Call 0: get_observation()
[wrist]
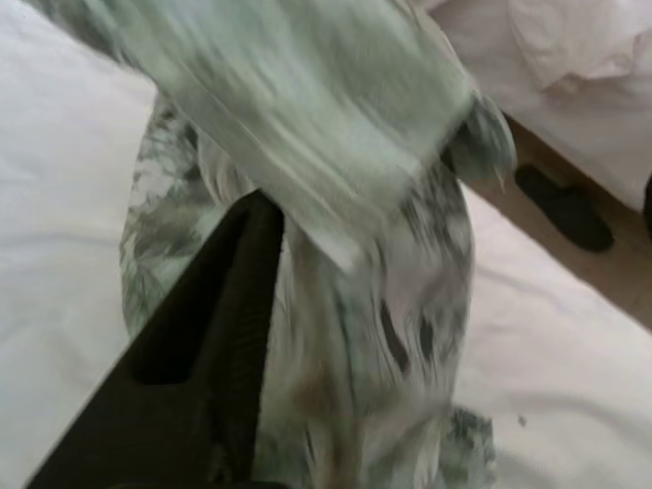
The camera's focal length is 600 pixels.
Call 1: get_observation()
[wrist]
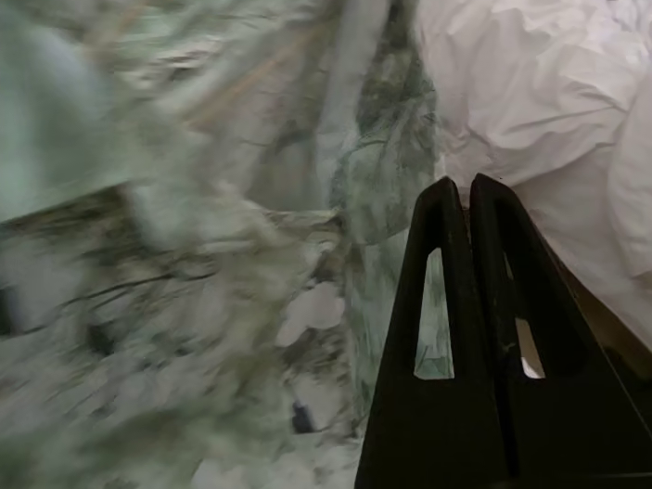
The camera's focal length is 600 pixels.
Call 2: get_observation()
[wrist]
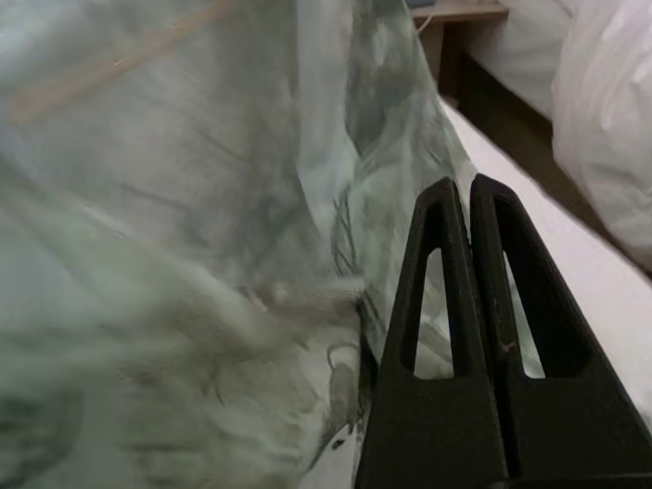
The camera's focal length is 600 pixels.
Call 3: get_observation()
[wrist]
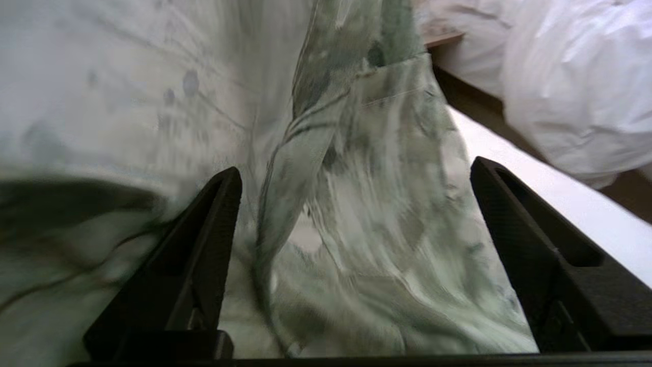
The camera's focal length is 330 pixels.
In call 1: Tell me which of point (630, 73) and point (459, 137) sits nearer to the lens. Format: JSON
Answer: {"value": "point (630, 73)"}
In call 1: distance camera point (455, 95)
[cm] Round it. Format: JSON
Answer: {"value_cm": 103}
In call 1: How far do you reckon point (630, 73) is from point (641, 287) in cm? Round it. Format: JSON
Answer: {"value_cm": 35}
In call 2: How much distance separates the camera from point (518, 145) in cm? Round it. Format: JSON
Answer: {"value_cm": 154}
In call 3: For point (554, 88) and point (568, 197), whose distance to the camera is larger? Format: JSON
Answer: {"value": "point (554, 88)"}
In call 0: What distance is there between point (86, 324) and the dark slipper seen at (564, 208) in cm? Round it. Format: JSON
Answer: {"value_cm": 106}
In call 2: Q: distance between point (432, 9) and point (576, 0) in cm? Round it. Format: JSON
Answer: {"value_cm": 41}
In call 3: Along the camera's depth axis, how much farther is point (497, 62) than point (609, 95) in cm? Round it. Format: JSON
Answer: {"value_cm": 43}
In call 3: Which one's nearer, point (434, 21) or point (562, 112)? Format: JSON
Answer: {"value": "point (562, 112)"}
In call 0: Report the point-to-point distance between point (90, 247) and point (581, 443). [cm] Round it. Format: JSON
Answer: {"value_cm": 44}
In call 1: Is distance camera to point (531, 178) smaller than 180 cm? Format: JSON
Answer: {"value": true}
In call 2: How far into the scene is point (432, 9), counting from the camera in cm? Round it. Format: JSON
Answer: {"value_cm": 144}
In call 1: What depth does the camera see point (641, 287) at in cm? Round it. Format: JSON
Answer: {"value_cm": 95}
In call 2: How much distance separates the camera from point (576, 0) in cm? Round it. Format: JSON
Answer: {"value_cm": 112}
